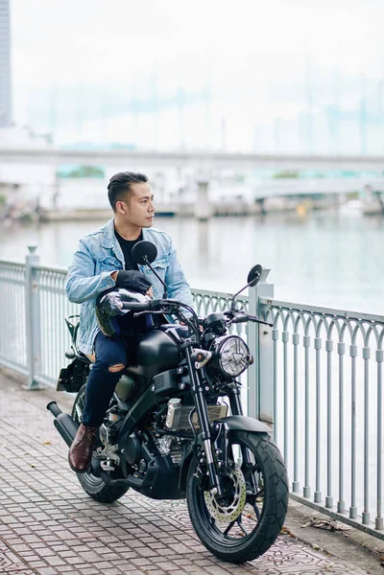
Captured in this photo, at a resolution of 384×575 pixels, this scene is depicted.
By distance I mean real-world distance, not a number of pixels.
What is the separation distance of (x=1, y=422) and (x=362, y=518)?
3388mm

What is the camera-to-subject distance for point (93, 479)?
526 centimetres

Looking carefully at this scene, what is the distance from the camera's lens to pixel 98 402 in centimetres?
466

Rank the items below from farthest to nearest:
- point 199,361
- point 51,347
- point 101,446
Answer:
point 51,347, point 101,446, point 199,361

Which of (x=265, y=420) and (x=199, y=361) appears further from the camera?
(x=265, y=420)

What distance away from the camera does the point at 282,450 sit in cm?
602

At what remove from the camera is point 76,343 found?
5098 millimetres

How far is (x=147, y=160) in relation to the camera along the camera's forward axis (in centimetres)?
7794

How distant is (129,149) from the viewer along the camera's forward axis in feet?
253

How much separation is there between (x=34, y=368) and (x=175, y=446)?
4.49 meters

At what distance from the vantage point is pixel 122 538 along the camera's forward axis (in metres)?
4.66

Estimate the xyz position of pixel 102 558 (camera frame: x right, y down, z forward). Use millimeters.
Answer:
(-392, 1183, 4352)

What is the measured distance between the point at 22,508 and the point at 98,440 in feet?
1.96

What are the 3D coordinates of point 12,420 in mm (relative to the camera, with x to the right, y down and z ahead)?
(-1340, 990, 7426)

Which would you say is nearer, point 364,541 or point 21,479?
point 364,541

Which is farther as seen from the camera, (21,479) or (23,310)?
(23,310)

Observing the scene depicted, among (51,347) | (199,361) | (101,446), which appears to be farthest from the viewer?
(51,347)

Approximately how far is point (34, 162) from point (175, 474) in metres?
73.3

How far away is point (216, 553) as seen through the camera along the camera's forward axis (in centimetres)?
427

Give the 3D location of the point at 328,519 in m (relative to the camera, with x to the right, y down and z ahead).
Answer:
(0.70, 1.19, 5.09)

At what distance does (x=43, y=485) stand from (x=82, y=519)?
722mm

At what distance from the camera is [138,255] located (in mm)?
4191

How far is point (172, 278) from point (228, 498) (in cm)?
128
